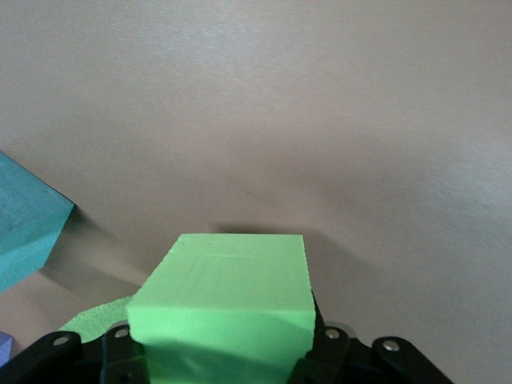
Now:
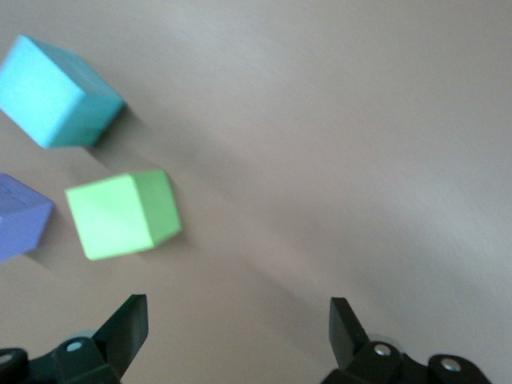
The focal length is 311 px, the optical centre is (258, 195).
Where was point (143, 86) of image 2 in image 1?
[94, 181]
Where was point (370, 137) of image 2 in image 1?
[445, 220]
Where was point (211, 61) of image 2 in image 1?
[185, 135]
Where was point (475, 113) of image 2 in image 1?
out of view
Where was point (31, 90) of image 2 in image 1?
out of view
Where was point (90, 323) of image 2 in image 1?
out of view
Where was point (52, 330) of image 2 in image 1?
out of view
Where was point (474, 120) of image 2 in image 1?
out of view
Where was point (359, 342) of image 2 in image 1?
on the gripper
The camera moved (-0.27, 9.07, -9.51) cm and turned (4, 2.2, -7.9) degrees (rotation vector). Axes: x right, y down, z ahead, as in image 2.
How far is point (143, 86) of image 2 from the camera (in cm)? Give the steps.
In image 1: (94, 181)
Lens distortion: small
Without the rotation = (94, 181) rotated by (-4, -2.2, 7.9) degrees = (81, 179)
Shift in y = 179 - 86 = 93 px
Pixels from centre = 179 - 195 = -16 px
Depth = (focal length * move down - pixels from centre * move ahead) / shift = (311 * 9.07 - (-16) * (-9.51)) / 93 = (2820.77 - 152.16) / 93 = 2668.61 / 93 = 28.7 cm
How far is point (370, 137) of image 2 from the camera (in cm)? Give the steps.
In image 1: (445, 220)
Lens distortion: small
Without the rotation = (445, 220) rotated by (-4, -2.2, 7.9) degrees = (424, 266)
Shift in y = 266 - 137 = 129 px
Pixels from centre = 266 - 195 = 71 px
Depth = (focal length * move down - pixels from centre * move ahead) / shift = (311 * 9.07 - 71 * (-9.51)) / 129 = (2820.77 - (-675.21)) / 129 = 3495.98 / 129 = 27.1 cm
